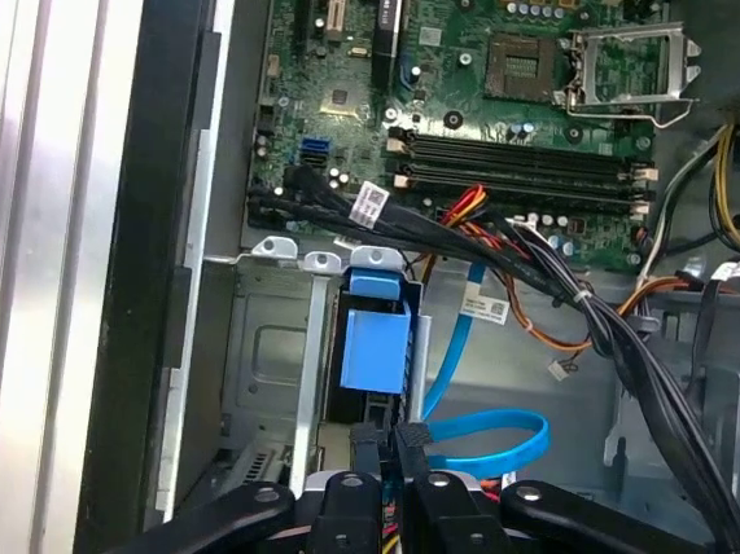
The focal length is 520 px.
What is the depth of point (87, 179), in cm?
33.6
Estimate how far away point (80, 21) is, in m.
0.339
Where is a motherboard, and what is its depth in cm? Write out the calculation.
Pixel: (441, 62)
Edges: (267, 53), (655, 105)
Apparent size = sqrt((655 - 267)**2 + (105 - 53)**2) = 391 px
Physical size ~ 23.7 cm
Depth = focal length * physical size / apparent size = 520 * 23.7 / 391 = 31.5 cm
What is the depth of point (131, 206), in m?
0.157
